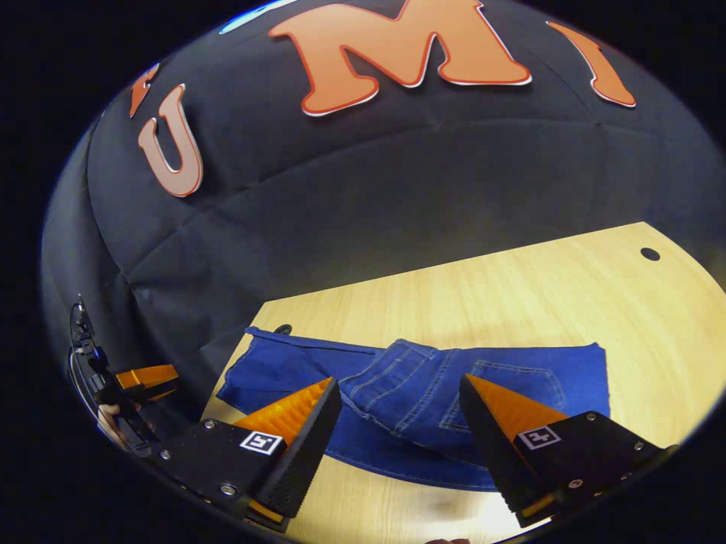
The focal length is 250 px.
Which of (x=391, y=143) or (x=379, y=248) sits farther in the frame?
(x=379, y=248)

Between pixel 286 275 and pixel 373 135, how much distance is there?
41.8 centimetres

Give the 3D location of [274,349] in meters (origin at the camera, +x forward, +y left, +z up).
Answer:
(0.467, 0.193, -0.183)

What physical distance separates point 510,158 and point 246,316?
857mm

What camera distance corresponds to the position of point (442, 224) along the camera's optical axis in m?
0.434

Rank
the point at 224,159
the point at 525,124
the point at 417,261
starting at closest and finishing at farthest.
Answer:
the point at 525,124, the point at 224,159, the point at 417,261

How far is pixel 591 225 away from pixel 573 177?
0.167 metres

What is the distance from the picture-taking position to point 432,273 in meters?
0.507

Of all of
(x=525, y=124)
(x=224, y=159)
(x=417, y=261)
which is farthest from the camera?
(x=417, y=261)

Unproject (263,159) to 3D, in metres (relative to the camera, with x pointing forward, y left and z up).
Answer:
(0.355, 0.179, 0.222)

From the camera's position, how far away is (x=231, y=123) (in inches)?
11.59

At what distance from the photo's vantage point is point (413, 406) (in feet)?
0.761

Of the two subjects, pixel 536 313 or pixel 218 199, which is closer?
pixel 536 313

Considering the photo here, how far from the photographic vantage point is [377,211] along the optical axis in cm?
42.8

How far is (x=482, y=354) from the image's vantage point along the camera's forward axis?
27.0 cm

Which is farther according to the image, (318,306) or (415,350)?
(318,306)

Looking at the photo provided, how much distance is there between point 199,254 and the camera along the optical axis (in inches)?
21.54

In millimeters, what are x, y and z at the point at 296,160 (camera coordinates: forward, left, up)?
(358, 118, 211)

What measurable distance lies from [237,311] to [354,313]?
46.1 centimetres

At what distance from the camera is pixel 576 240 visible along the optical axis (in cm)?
38.2

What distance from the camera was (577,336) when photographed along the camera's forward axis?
0.233 metres

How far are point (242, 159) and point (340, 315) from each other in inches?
16.17

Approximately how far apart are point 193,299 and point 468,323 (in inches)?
31.52
